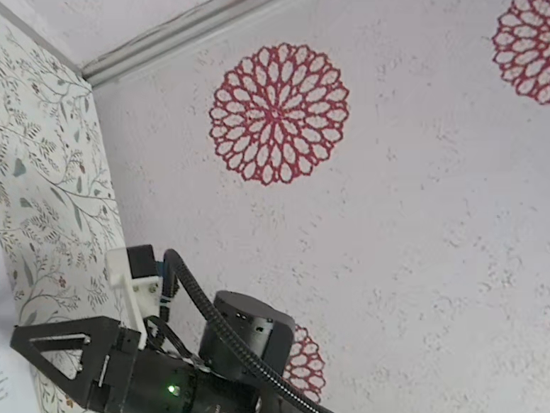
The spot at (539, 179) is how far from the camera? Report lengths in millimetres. The spot at (539, 179) sits about 766 mm away.
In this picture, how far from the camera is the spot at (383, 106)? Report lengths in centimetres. Approximately 79.8 cm.
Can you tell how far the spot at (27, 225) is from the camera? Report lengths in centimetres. It's 47.1 cm away.
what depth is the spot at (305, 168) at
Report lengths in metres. Its depth is about 0.800 m.
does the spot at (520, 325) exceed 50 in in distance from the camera no
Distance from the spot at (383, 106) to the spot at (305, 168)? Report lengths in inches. Close to 5.1 in.
